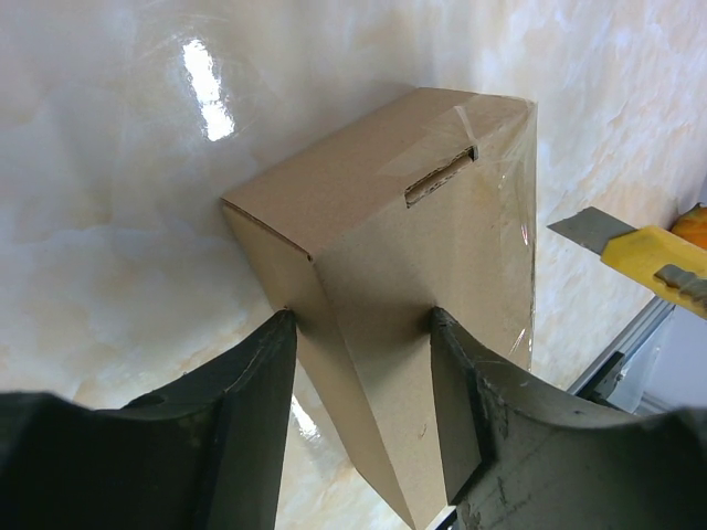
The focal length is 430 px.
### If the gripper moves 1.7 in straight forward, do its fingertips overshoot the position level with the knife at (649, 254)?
yep

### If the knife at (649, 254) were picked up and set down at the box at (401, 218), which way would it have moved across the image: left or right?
left

